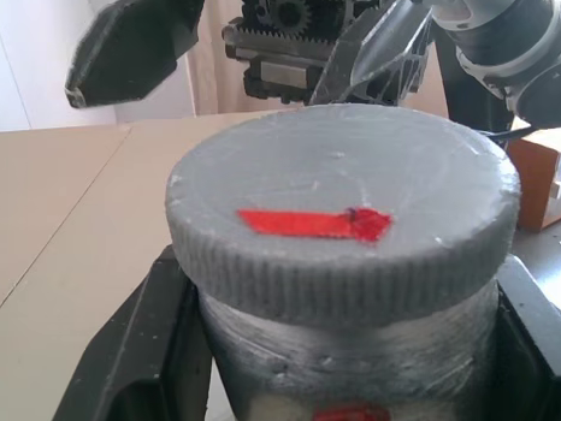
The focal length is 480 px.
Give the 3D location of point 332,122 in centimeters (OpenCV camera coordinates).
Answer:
(0.9, -1.5, 8.0)

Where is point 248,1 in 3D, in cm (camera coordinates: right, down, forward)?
(-1.1, -7.1, 16.0)

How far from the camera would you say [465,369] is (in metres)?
0.064

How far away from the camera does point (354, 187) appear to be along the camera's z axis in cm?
6.4

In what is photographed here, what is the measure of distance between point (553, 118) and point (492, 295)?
285 millimetres

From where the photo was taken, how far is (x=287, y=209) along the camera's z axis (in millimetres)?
61

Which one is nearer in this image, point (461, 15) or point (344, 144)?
point (344, 144)

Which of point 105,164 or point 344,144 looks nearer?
point 344,144

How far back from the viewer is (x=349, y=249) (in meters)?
0.054

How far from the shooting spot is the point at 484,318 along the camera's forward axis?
64 mm

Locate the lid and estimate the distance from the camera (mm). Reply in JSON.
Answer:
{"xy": [341, 215], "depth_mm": 59}

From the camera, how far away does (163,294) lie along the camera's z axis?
0.071 meters

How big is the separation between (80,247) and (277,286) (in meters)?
0.412

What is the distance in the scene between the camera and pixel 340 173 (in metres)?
0.067

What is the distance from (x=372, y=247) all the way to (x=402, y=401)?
0.078 ft

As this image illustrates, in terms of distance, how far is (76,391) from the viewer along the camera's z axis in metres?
0.061

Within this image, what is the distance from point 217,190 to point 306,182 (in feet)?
0.040

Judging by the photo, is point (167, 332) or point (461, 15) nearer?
point (167, 332)
